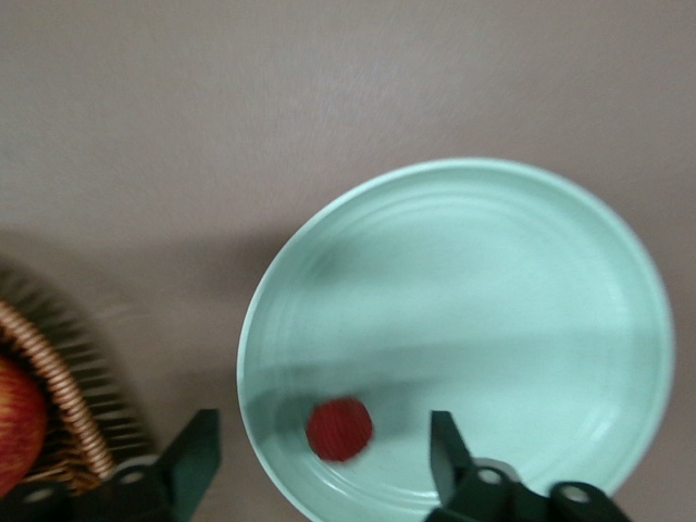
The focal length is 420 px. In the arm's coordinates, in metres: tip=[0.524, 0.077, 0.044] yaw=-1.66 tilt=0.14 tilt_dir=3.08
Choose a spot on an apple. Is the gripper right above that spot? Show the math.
Apple: pixel (23, 405)
Going straight down, the gripper lands at: (329, 372)
Offset right in the image ≈ -0.129 m
Offset up in the image ≈ 0.003 m
Image right, in the arm's axes = (cos(yaw), sin(yaw)) = (cos(-1.66), sin(-1.66)) = (-0.089, -0.996)
Image up, in the arm's axes = (-sin(yaw), cos(yaw)) = (0.996, -0.089)
Move = offset right · image right + offset up · image up = -0.129 · (-0.089, -0.996) + 0.003 · (0.996, -0.089) = (0.014, 0.128) m
New position = tip + move = (0.524, 0.077) + (0.014, 0.128) = (0.538, 0.205) m
Distance to move = √(0.014² + 0.128²) = 0.129 m
Lined up (within 0.02 m)? 0.129 ≥ 0.02, so no
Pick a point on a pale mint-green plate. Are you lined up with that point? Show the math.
Pale mint-green plate: pixel (474, 288)
Going straight down, the gripper lands at: (329, 372)
Offset right in the image ≈ 0.071 m
Offset up in the image ≈ 0.039 m
Image right, in the arm's axes = (cos(yaw), sin(yaw)) = (cos(-1.66), sin(-1.66)) = (-0.089, -0.996)
Image up, in the arm's axes = (-sin(yaw), cos(yaw)) = (0.996, -0.089)
Move = offset right · image right + offset up · image up = 0.071 · (-0.089, -0.996) + 0.039 · (0.996, -0.089) = (0.033, -0.074) m
New position = tip + move = (0.524, 0.077) + (0.033, -0.074) = (0.557, 0.003) m
Distance to move = √(0.033² + (-0.074)²) = 0.081 m
Lined up (within 0.02 m)? 0.081 ≥ 0.02, so no
